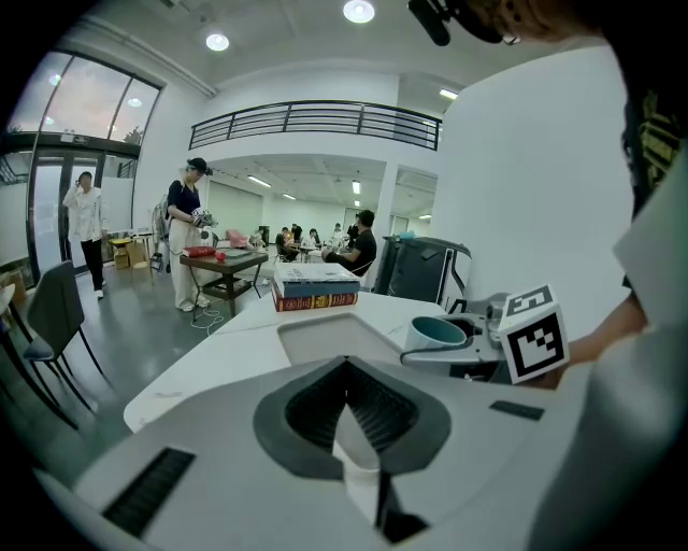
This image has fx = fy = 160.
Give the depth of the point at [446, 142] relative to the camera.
1.99 metres
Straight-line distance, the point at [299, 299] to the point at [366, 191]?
4.85 metres
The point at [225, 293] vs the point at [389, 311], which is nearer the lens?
the point at [389, 311]
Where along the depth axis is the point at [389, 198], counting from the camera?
2.60 metres
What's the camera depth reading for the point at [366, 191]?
4.47 metres
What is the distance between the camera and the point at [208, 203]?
4.03 metres
